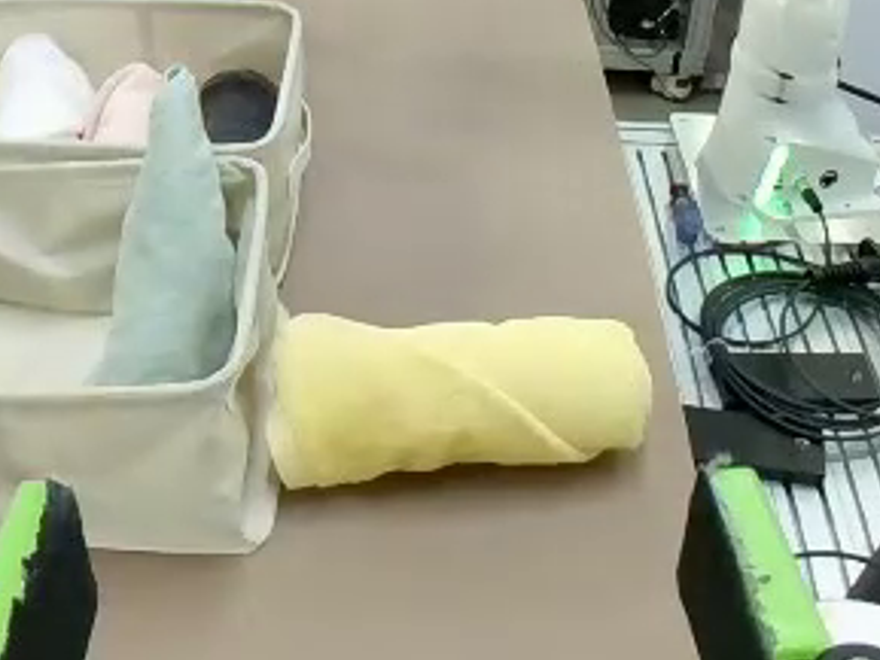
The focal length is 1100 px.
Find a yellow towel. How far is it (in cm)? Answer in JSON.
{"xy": [540, 390], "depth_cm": 64.1}
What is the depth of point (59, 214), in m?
0.734
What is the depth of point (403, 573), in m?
0.615
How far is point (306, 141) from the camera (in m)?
0.860
